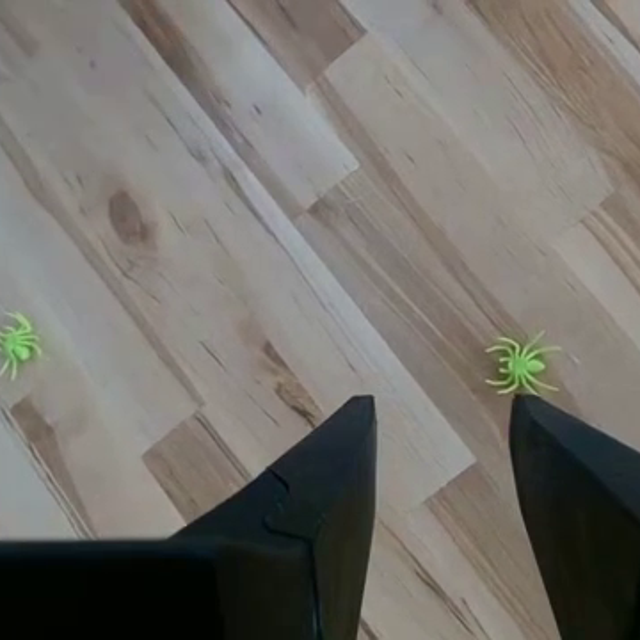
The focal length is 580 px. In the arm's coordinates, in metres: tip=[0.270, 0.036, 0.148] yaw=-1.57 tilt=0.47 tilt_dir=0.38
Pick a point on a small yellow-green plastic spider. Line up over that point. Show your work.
Small yellow-green plastic spider: pixel (521, 358)
Spot straight below the gripper: (481, 386)
Offset right in the image ~ 0.018 m
Offset up in the image ~ 0.013 m
Image right, in the arm's axes = (cos(yaw), sin(yaw)) = (cos(-1.57), sin(-1.57)) = (0.001, -1.000)
Image up, in the arm's axes = (-sin(yaw), cos(yaw)) = (1.000, 0.001)
Move = offset right * image right + offset up * image up = 0.018 * (0.001, -1.000) + 0.013 * (1.000, 0.001) = (0.013, -0.018) m
Goal = tip + move = (0.270, 0.036) + (0.013, -0.018) = (0.283, 0.018) m
Length of the move = sqrt(0.013**2 + (-0.018)**2) = 0.022 m
Lined up to begin with (within 0.02 m)? 0.022 >= 0.02, so no
